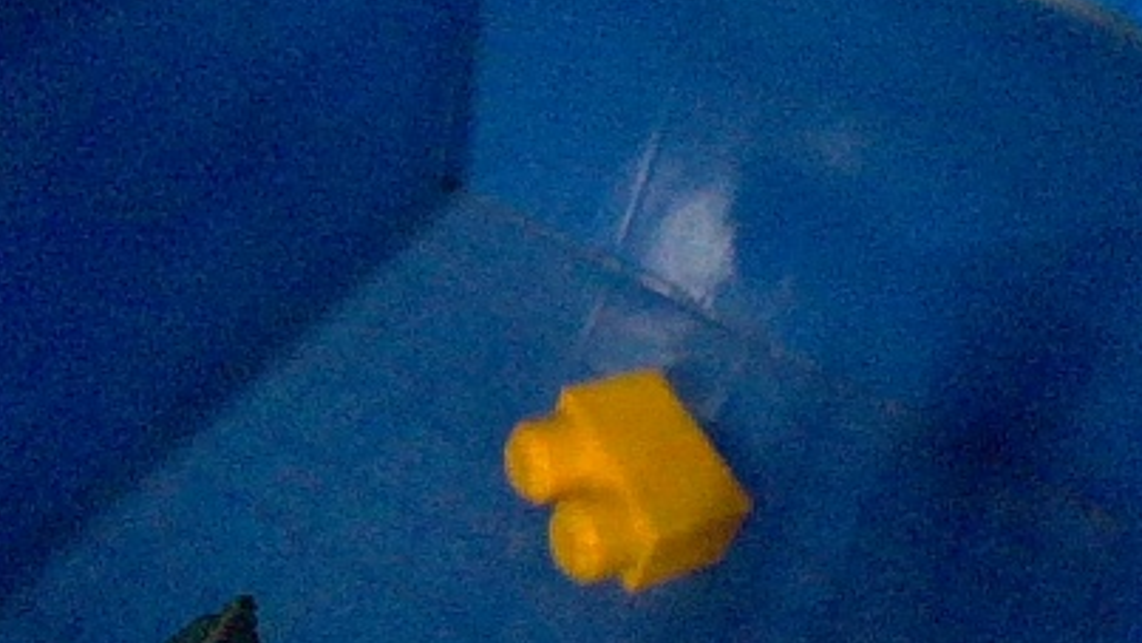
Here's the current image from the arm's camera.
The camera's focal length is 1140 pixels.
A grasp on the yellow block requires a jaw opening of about 5.8 centimetres.
